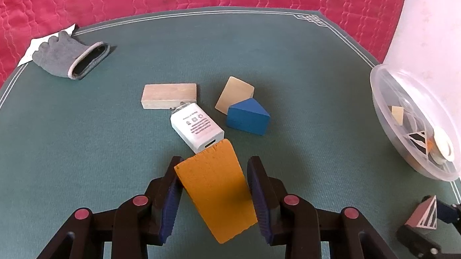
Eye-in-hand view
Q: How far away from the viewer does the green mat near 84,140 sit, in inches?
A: 7.2 in
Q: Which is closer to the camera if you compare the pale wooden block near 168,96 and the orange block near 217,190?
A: the orange block
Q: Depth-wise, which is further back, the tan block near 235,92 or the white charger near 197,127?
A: the tan block
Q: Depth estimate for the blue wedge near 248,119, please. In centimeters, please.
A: 18.7 cm
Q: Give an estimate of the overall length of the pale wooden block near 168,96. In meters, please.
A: 0.061 m
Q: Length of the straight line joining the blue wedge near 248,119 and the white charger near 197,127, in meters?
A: 0.048 m
